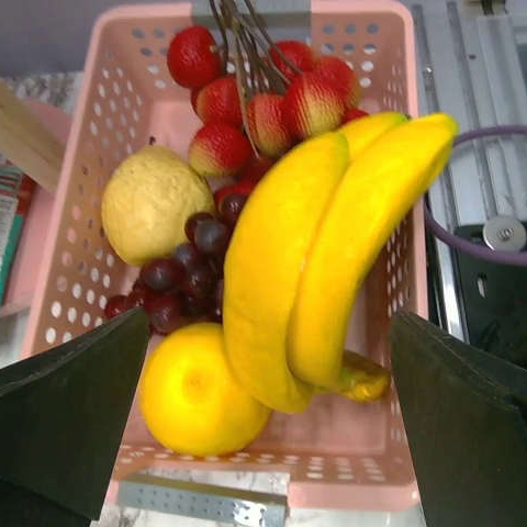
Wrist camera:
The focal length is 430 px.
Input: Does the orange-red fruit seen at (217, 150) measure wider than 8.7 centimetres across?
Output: nope
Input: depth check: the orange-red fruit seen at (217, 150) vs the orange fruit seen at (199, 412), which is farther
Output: I'd go with the orange-red fruit.
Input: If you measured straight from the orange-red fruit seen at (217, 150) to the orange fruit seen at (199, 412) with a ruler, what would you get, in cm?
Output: approx 15.4 centimetres
